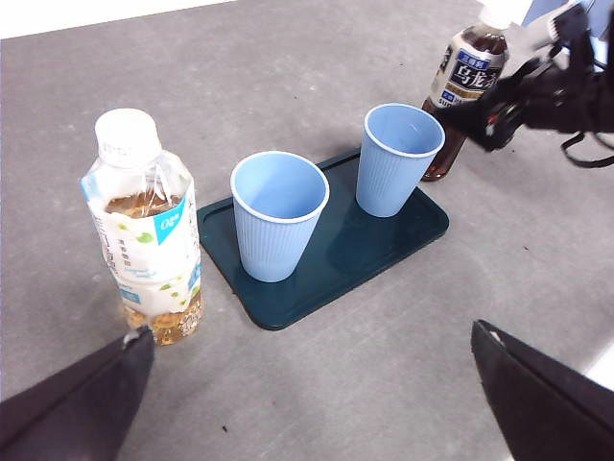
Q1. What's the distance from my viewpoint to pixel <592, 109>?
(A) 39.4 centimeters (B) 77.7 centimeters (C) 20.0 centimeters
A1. A

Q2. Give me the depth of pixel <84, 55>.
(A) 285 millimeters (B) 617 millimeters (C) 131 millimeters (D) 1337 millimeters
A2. B

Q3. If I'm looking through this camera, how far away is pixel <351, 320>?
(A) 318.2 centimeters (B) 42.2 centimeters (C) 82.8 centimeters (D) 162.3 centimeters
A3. B

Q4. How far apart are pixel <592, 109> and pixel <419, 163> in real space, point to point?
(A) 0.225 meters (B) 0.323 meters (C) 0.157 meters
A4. C

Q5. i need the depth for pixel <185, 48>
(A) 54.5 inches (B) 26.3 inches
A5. B

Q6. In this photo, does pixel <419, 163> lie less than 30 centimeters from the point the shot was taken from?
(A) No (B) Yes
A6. A

